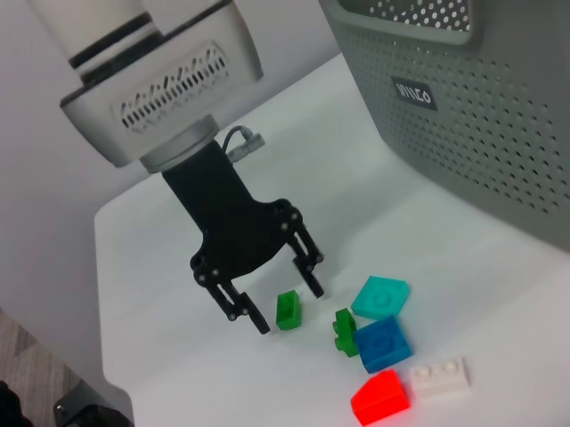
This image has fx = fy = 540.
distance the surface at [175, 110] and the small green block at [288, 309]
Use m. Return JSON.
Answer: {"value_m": 0.201}
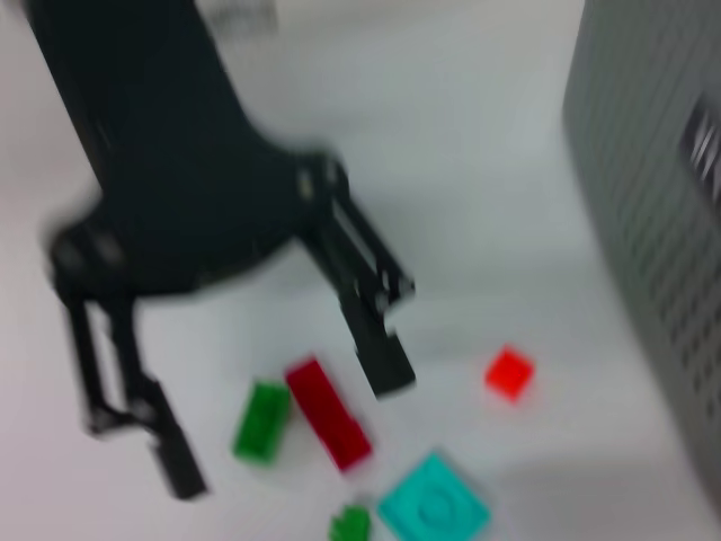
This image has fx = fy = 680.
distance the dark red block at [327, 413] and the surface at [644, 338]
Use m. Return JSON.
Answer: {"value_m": 0.139}
